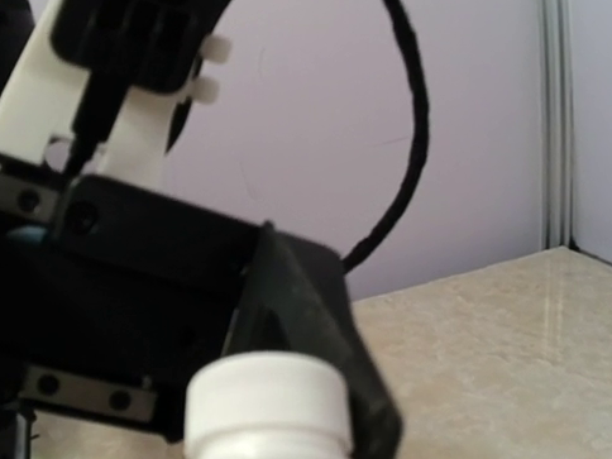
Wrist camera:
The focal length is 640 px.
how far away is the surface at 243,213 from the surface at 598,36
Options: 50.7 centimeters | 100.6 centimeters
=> 50.7 centimeters
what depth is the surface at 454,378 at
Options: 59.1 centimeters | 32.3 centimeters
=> 59.1 centimeters
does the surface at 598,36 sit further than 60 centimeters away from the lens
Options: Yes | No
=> Yes
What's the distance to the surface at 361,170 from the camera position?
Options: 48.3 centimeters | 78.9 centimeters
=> 78.9 centimeters
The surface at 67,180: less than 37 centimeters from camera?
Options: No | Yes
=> Yes
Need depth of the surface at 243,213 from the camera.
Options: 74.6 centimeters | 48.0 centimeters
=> 74.6 centimeters
